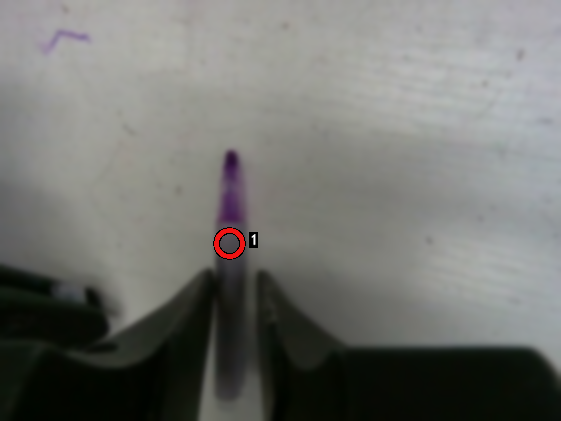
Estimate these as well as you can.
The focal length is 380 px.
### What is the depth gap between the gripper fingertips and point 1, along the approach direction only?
0.9 cm

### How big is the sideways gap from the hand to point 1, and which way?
left 0.2 cm

